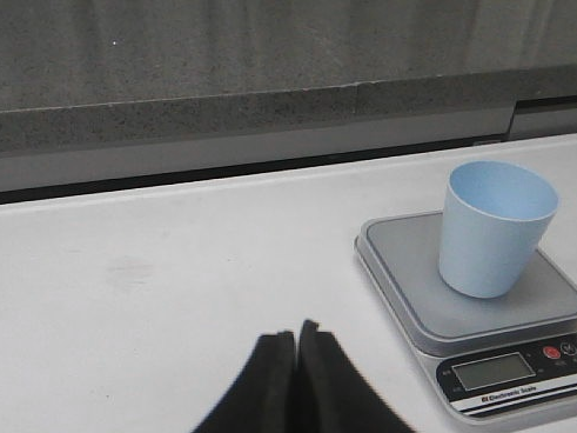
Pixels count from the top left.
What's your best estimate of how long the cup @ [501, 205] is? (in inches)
4.0in.
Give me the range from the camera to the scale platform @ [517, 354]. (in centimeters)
41.3cm.
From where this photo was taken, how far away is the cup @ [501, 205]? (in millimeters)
441mm.
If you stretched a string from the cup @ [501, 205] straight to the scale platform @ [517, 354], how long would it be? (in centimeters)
11.1cm.
